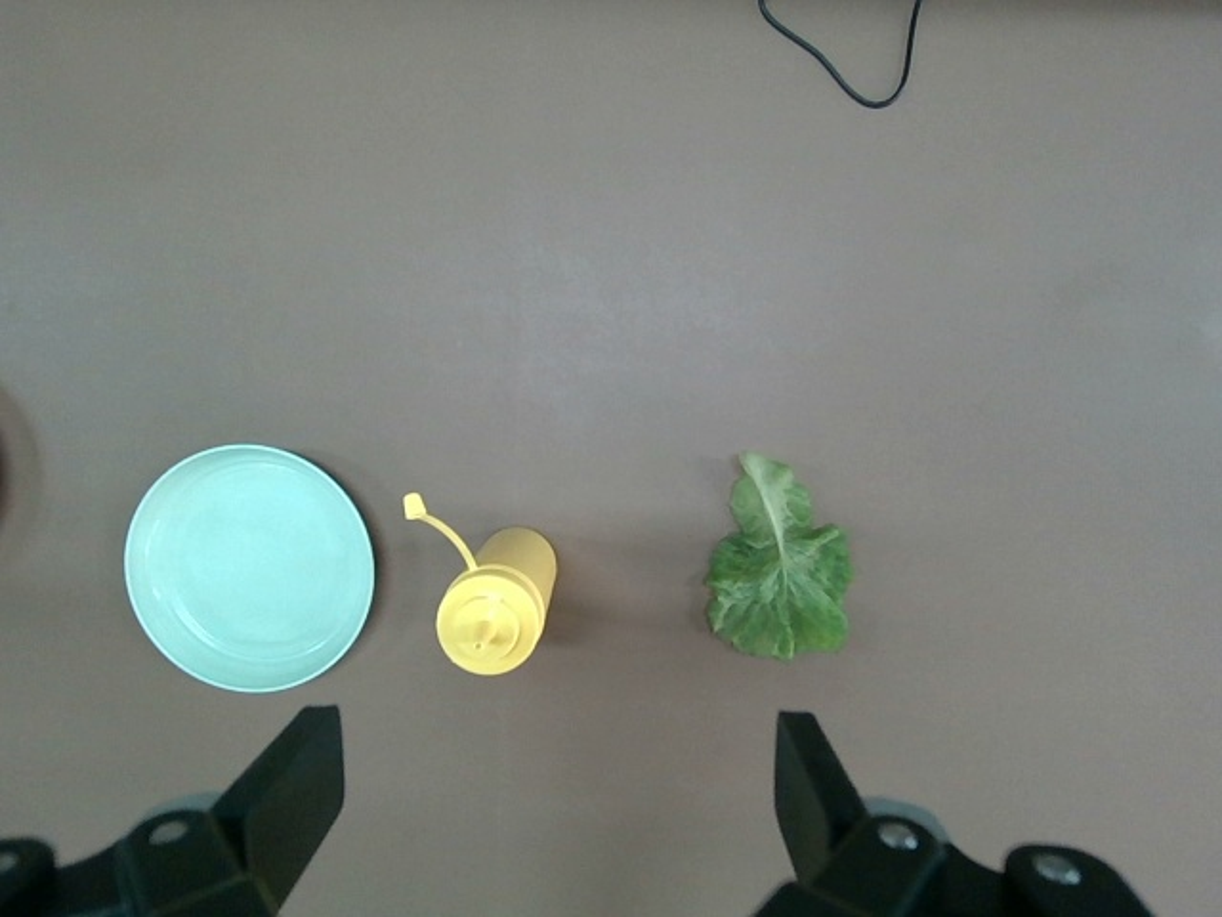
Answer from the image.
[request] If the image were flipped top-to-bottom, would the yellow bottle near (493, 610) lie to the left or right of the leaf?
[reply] left
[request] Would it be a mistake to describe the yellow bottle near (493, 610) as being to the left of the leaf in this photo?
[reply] no
